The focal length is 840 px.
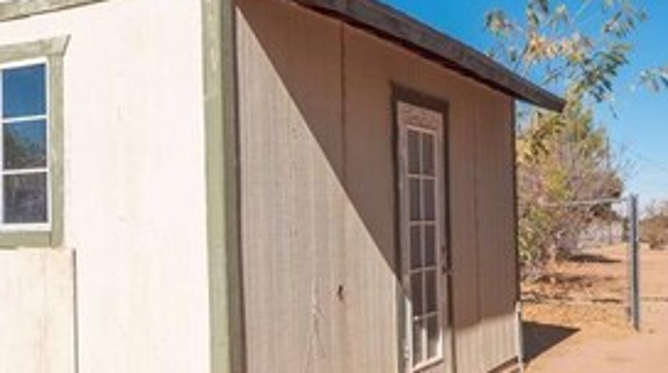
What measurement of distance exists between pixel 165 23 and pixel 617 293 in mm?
13770

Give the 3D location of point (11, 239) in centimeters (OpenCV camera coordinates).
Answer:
(-180, 29, 459)

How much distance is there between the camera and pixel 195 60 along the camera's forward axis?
411cm

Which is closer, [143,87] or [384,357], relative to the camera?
[143,87]

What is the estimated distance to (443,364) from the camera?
658 cm

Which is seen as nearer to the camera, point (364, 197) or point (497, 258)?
point (364, 197)

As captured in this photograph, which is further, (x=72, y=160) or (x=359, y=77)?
(x=359, y=77)

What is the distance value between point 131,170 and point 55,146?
1.71ft

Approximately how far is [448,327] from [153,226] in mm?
3229

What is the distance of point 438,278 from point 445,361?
0.66 m

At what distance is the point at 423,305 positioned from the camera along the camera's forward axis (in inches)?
249

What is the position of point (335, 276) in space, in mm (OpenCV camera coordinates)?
(2, 540, 5050)

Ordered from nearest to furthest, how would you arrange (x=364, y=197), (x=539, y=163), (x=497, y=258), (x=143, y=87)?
1. (x=143, y=87)
2. (x=364, y=197)
3. (x=497, y=258)
4. (x=539, y=163)

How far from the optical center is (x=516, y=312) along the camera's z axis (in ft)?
27.5

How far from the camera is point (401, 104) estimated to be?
611cm

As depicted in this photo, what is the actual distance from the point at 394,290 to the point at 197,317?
205cm

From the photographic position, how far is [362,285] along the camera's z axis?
5365mm

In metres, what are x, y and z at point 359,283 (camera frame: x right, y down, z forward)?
(0.16, 0.62, 5.34)

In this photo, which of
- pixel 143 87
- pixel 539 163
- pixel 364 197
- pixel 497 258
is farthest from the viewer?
pixel 539 163

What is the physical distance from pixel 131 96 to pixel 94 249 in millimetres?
818

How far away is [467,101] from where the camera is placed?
7.46 meters

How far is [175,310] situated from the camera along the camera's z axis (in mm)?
4117

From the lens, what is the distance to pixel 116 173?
14.1 ft
